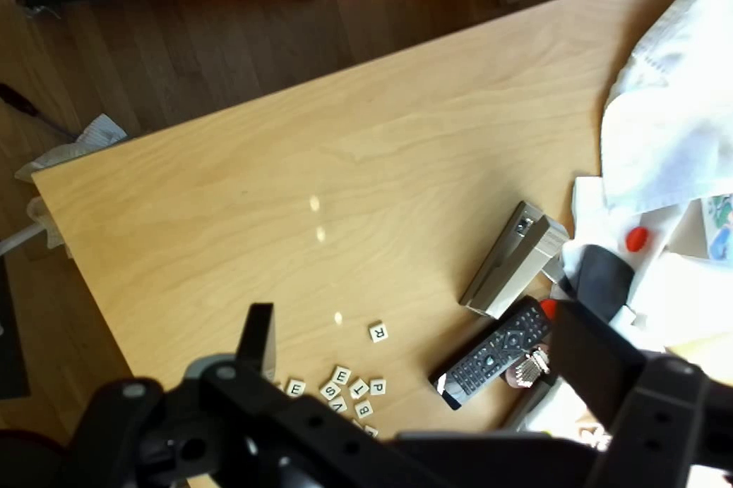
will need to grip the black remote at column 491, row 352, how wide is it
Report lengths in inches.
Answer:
about 2.1 inches
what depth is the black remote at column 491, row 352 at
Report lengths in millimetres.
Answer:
about 612 millimetres
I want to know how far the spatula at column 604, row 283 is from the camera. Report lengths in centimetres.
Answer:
about 67.0 centimetres
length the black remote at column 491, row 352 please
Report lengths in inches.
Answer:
about 6.3 inches
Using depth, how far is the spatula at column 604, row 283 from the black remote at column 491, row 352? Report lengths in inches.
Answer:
about 7.5 inches
